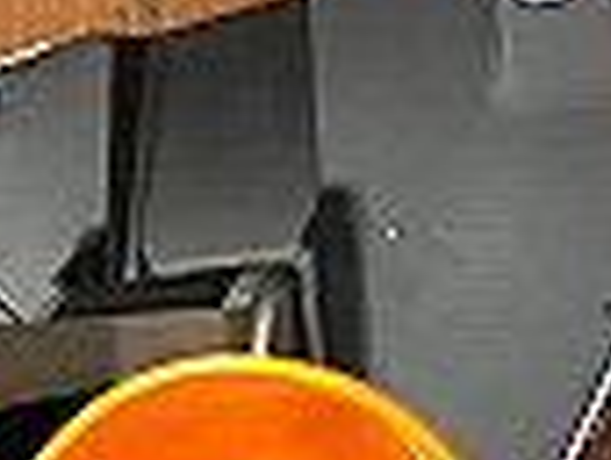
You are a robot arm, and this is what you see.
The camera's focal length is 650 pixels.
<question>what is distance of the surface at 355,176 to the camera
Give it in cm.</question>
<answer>45.8cm</answer>
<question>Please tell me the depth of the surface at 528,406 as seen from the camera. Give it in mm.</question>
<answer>383mm</answer>
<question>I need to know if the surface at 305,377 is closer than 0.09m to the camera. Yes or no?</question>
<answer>no</answer>
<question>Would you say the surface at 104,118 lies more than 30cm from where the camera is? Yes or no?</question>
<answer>yes</answer>
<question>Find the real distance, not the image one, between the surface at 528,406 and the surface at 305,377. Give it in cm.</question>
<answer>29.8cm</answer>
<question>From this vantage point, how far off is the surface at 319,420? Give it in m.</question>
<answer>0.146m</answer>
